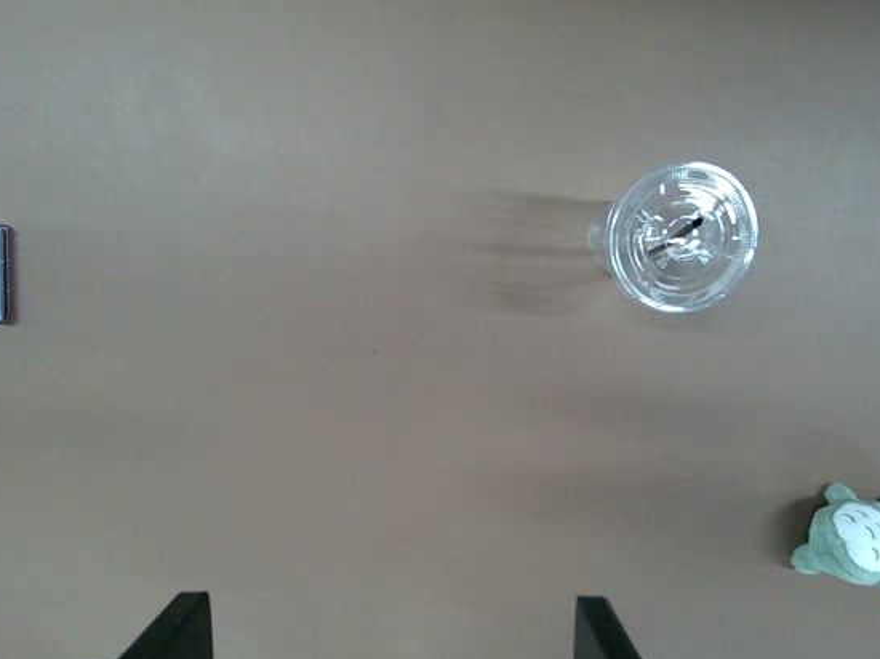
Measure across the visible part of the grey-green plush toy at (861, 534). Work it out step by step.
True size ≈ 7.7 cm
Edge pixels: (851, 582), (869, 501)
Size in pixels = √((869 − 851)² + (582 − 501)²) = 83 px
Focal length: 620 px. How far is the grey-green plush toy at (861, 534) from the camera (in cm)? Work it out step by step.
Distance = focal length × true size ÷ size in pixels = 620 × 7.7 ÷ 83 = 57.5 cm
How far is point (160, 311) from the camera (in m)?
0.56
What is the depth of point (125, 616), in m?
0.64
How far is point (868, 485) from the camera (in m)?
0.60
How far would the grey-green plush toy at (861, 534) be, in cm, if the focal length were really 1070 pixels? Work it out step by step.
Distance = focal length × true size ÷ size in pixels = 1070 × 7.7 ÷ 83 = 99.3 cm
